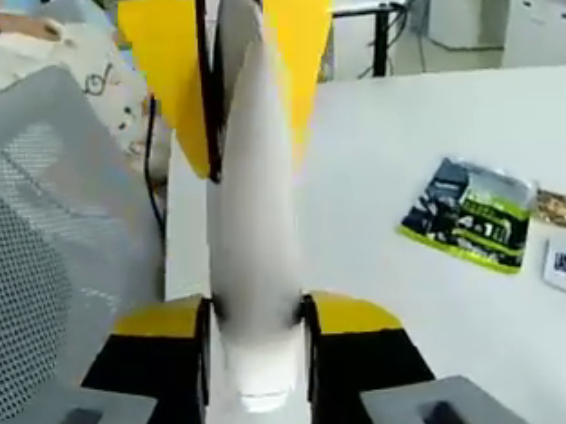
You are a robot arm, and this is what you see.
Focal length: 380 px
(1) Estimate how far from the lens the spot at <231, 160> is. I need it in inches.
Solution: approximately 3.3 in
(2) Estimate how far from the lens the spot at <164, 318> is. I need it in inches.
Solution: approximately 3.8 in
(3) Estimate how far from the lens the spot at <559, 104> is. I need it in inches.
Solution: approximately 21.3 in
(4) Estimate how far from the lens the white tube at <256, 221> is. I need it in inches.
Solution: approximately 3.5 in
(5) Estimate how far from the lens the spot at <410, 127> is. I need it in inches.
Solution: approximately 19.0 in
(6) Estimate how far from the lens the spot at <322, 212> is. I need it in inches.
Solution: approximately 13.9 in
